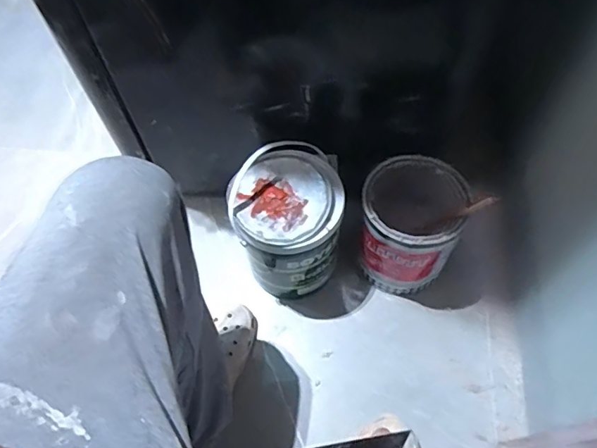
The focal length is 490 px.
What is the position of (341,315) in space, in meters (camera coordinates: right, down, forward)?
(0.076, 0.162, 0.865)

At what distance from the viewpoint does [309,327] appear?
0.86 metres

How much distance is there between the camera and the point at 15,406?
1.260ft

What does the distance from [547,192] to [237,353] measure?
1.919 ft

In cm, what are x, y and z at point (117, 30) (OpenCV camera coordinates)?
(-23.3, -24.9, 62.3)

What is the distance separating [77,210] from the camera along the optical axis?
0.41 meters

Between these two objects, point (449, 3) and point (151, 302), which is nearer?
point (151, 302)

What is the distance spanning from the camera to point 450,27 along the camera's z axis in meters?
0.79

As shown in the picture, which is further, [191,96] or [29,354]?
[191,96]

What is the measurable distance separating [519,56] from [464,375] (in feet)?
1.76

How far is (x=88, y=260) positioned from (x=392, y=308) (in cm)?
58.1

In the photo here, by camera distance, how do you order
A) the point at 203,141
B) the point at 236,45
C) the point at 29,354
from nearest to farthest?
the point at 29,354 < the point at 236,45 < the point at 203,141

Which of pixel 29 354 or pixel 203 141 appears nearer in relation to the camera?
pixel 29 354

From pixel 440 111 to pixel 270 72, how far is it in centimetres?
30.0

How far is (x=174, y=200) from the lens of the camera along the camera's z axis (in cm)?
45.8

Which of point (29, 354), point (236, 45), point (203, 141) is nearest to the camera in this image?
point (29, 354)

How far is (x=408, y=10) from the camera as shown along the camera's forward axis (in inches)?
30.39

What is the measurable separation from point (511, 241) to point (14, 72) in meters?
1.12

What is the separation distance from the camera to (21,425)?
0.38 m

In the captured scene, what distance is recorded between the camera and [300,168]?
0.74 meters

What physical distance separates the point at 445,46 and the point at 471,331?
47.8 cm

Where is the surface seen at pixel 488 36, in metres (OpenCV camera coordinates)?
(0.305, -0.302, 0.789)

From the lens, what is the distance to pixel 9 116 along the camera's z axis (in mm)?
1089
